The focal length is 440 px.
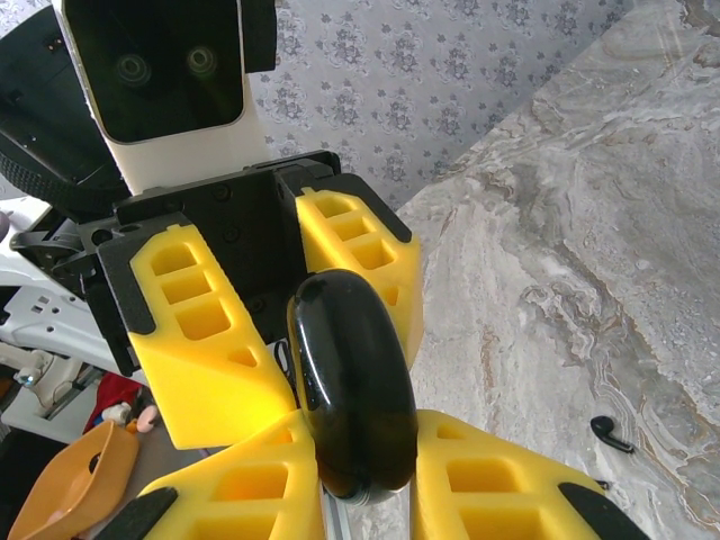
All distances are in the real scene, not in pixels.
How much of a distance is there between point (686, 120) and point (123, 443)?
0.912 meters

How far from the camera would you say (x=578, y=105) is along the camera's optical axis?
1.888 feet

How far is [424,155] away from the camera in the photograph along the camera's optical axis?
731mm

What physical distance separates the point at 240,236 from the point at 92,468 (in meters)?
0.859

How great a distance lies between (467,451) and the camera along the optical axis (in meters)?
0.072

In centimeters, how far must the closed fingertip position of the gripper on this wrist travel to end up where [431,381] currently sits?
38.4

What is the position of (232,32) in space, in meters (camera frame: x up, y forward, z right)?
(0.076, 0.139, -0.042)

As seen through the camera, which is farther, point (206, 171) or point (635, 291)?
point (635, 291)

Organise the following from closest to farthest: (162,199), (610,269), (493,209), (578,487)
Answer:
1. (578,487)
2. (162,199)
3. (610,269)
4. (493,209)

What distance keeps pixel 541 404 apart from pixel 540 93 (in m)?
0.479

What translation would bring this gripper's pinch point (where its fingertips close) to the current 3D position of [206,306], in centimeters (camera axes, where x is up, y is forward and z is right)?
(2.6, 1.6, -4.0)

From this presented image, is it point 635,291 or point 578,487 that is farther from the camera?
point 635,291

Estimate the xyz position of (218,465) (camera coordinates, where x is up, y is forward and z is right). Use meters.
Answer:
(-0.032, 0.070, -0.023)

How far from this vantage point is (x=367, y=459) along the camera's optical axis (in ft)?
0.242

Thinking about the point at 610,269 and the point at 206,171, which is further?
the point at 610,269

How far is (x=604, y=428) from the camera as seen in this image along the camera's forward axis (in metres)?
0.324

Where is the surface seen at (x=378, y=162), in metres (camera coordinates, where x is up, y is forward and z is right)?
(0.174, 0.717, 0.027)

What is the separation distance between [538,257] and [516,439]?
7.68 inches

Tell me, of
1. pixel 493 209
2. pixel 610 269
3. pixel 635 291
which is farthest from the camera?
pixel 493 209

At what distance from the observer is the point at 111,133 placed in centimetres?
13.7

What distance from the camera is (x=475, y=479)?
2.83 inches

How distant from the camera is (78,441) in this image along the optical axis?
2.599ft

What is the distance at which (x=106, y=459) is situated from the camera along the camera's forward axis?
27.25 inches

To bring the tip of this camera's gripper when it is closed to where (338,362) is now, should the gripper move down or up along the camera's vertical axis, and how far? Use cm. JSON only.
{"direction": "up", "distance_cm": 2.0}

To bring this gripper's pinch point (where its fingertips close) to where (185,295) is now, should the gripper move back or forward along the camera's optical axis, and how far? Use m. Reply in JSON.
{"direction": "forward", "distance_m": 0.022}

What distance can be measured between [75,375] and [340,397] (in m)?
1.365
